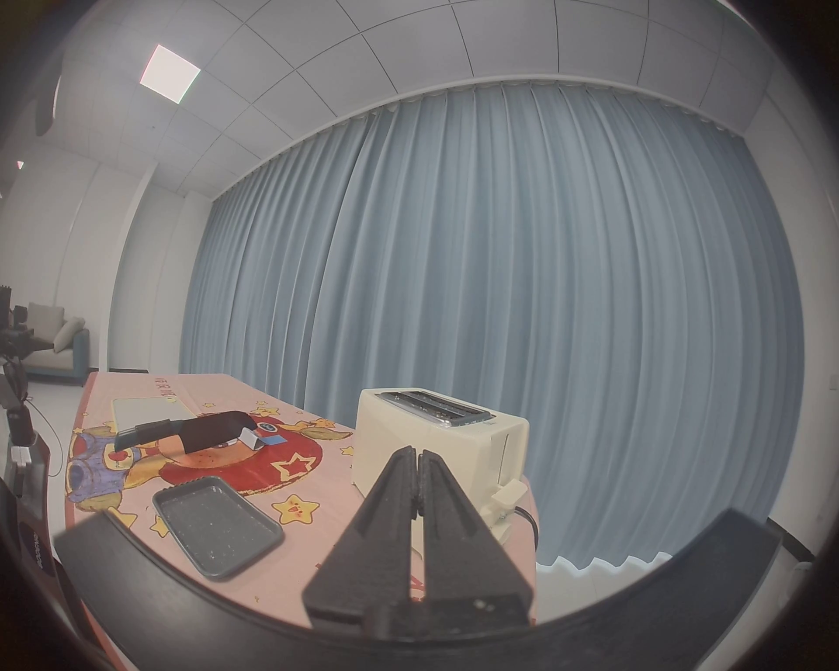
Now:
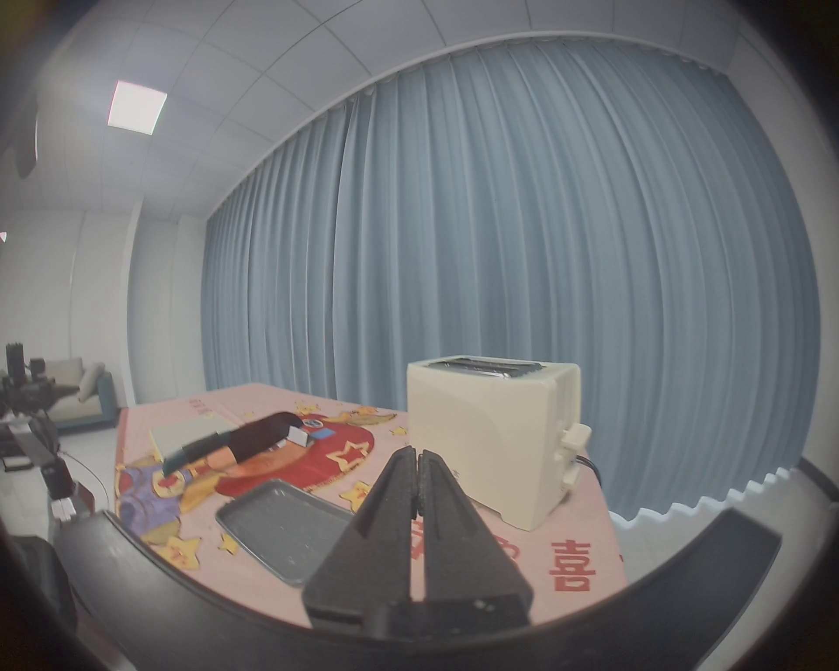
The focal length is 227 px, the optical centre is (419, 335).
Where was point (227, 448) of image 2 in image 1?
[177, 437]
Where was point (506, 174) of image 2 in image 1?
[506, 212]
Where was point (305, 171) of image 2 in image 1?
[316, 173]
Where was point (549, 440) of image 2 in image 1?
[476, 496]
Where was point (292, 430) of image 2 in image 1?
[245, 431]
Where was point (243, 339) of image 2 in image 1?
[224, 326]
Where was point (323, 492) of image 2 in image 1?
[257, 498]
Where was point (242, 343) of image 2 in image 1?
[222, 330]
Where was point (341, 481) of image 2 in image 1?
[278, 491]
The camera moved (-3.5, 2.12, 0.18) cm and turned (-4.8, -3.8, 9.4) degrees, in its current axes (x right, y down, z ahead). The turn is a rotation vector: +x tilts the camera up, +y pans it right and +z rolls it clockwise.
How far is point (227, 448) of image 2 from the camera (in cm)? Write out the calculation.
Match in image 1: (177, 437)
Lens distortion: too large to triangulate
Estimated depth ≈ 27.2 cm
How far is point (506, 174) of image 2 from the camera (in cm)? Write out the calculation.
Match in image 1: (506, 212)
Lens distortion: too large to triangulate
Estimated depth ≈ 84.0 cm
